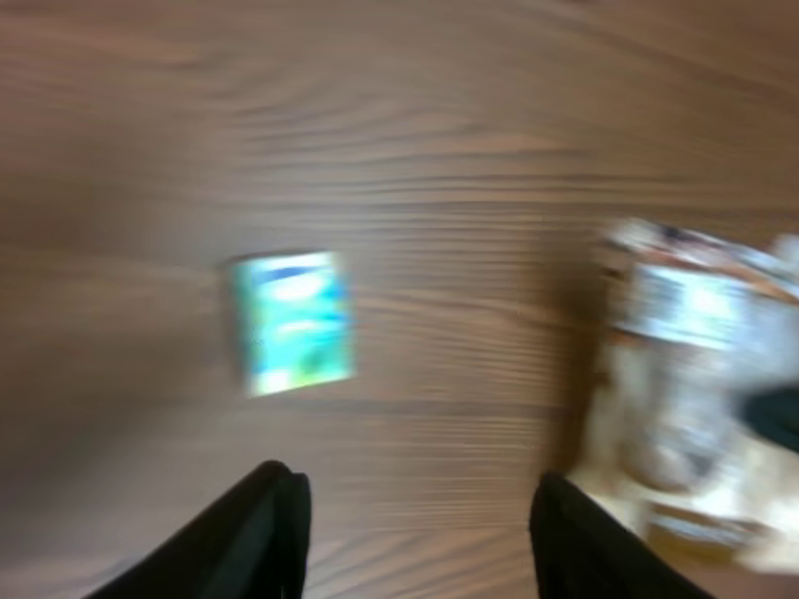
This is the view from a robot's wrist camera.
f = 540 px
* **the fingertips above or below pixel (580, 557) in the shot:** Above
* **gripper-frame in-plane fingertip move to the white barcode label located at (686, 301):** Right 15 centimeters / down 6 centimeters
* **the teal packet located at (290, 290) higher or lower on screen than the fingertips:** Higher
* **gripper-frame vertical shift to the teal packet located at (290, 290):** Down 5 centimeters
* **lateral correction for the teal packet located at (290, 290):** Left 7 centimeters
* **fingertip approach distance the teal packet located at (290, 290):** 20 centimeters
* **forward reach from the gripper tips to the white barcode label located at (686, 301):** 20 centimeters
